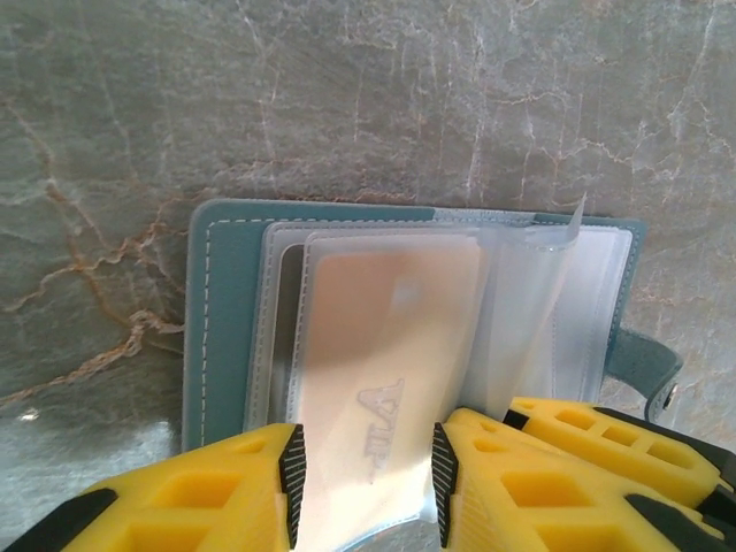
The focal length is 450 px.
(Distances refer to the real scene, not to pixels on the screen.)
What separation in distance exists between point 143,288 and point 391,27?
0.247 ft

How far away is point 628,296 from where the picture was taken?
0.186 meters

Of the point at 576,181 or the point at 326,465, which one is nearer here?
the point at 326,465

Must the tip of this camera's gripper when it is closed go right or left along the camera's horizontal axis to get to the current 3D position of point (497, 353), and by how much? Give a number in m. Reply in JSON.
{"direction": "right", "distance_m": 0.038}

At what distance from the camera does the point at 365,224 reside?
0.105m

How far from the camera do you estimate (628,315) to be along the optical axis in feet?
0.627

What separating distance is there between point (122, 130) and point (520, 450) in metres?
0.088

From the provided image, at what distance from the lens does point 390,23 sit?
0.097 meters

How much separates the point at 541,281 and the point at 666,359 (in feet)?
0.225

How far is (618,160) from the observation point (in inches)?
6.08

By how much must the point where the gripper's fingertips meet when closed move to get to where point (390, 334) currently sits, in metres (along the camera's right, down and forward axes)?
(0.006, -0.021, 0.017)

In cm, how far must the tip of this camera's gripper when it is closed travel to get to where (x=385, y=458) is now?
3.5

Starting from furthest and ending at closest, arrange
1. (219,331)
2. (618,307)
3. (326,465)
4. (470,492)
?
(618,307) → (326,465) → (219,331) → (470,492)

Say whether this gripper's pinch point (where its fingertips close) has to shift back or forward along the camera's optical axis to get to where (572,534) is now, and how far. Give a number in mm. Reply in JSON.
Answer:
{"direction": "back", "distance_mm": 36}

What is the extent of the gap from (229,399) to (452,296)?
0.060 meters

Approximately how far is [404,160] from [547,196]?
0.057 m

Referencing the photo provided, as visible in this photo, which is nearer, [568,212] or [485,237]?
[485,237]

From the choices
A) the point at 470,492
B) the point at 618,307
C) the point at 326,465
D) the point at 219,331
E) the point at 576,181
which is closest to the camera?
the point at 470,492

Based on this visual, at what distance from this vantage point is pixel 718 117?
180 millimetres

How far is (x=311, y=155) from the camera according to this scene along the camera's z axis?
9.7 cm

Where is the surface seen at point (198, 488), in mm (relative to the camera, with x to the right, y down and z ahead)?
(-26, 34, 72)

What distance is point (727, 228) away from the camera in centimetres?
21.6

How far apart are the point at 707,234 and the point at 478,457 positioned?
200 mm

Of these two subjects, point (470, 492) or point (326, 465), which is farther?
point (326, 465)

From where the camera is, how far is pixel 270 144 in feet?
0.301

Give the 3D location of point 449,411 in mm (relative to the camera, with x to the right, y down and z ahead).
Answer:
(25, 39, 132)

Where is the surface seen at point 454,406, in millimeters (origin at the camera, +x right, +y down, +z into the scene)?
(27, 38, 133)
